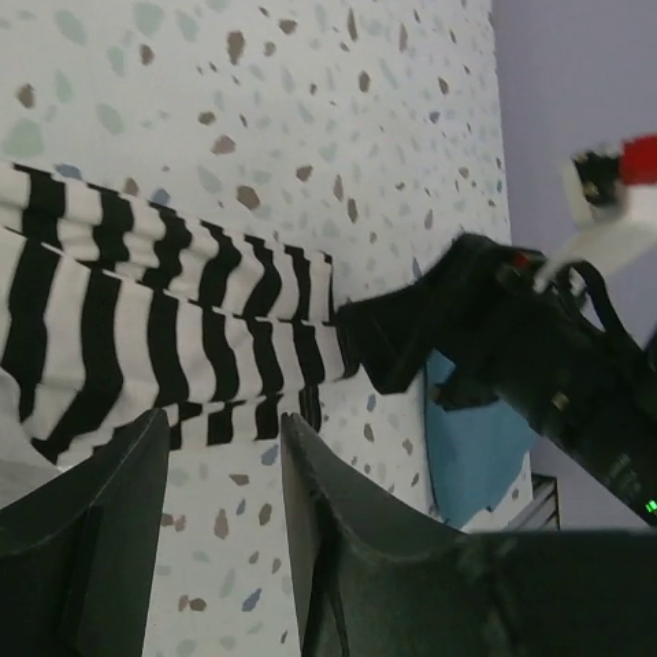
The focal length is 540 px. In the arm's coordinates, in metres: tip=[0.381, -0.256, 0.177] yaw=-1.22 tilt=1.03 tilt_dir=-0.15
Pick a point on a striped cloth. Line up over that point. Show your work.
Striped cloth: at (121, 307)
Going straight down, the gripper lands at: (49, 384)
Offset right in the image ≈ 0.042 m
Offset up in the image ≈ 0.039 m
Image right, in the arm's axes = (cos(yaw), sin(yaw)) = (cos(-1.22), sin(-1.22)) = (0.344, -0.939)
Image up, in the arm's axes = (-sin(yaw), cos(yaw)) = (0.939, 0.344)
Move = offset right · image right + offset up · image up = 0.042 · (0.344, -0.939) + 0.039 · (0.939, 0.344) = (0.051, -0.026) m
New position = tip + move = (0.381, -0.256) + (0.051, -0.026) = (0.432, -0.282) m
Distance to move = √(0.051² + (-0.026)²) = 0.057 m
Lined up already (within 0.02 m)? 0.057 ≥ 0.02, so no
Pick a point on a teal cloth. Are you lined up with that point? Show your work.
Teal cloth: at (477, 445)
Going straight down, the gripper lands at: (49, 384)
Offset right in the image ≈ 0.411 m
Offset up in the image ≈ -0.082 m
Image right, in the arm's axes = (cos(yaw), sin(yaw)) = (cos(-1.22), sin(-1.22)) = (0.344, -0.939)
Image up, in the arm's axes = (-sin(yaw), cos(yaw)) = (0.939, 0.344)
Move = offset right · image right + offset up · image up = 0.411 · (0.344, -0.939) + (-0.082) · (0.939, 0.344) = (0.064, -0.414) m
New position = tip + move = (0.381, -0.256) + (0.064, -0.414) = (0.445, -0.670) m
Distance to move = √(0.064² + (-0.414)²) = 0.419 m
Lined up (within 0.02 m)? 0.419 ≥ 0.02, so no
